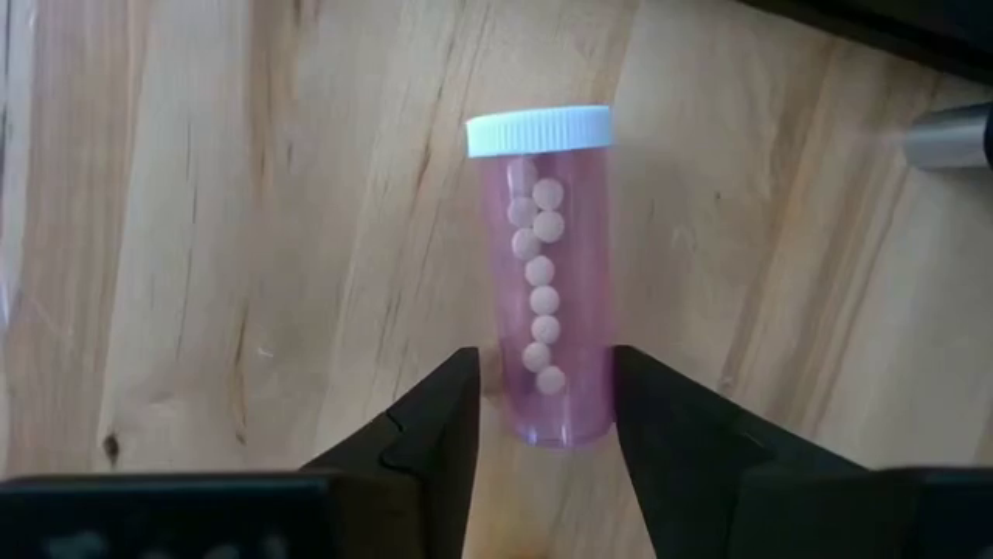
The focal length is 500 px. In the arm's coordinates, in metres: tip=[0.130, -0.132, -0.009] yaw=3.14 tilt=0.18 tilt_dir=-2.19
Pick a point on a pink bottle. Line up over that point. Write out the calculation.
Pink bottle: at (553, 295)
Going straight down, the gripper lands at: (554, 364)
Gap right in the image: about -0.002 m
Gap up in the image: about 0.018 m
Image right, in the arm's axes = (cos(yaw), sin(yaw)) = (cos(3.14), sin(3.14)) = (-1.000, 0.002)
Image up, in the arm's axes = (-sin(yaw), cos(yaw)) = (-0.002, -1.000)
Move = gap right * image right + gap up * image up = -0.002 * (-1.000, 0.002) + 0.018 * (-0.002, -1.000) = (0.002, -0.018) m
Target = tip + move = (0.130, -0.132) + (0.002, -0.018) = (0.132, -0.150) m
Length of the move = sqrt(0.002^2 + (-0.018)^2) = 0.018 m
Already lined up (within 0.02 m)? 0.018 < 0.02, so yes
